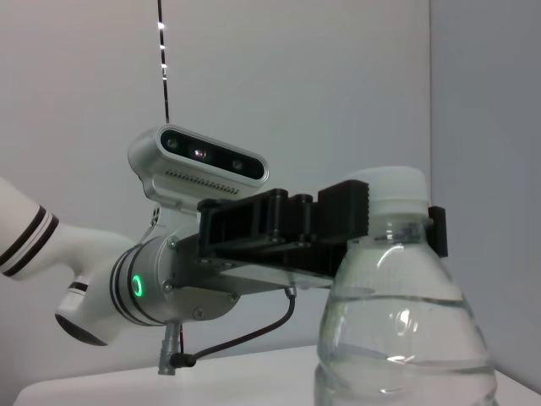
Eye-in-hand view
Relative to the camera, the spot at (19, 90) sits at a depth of 65 cm.
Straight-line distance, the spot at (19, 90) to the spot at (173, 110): 19 cm.
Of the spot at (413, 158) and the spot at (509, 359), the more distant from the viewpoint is the spot at (413, 158).
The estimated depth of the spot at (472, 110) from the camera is 70 cm.
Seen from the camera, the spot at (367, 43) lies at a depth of 77 cm.
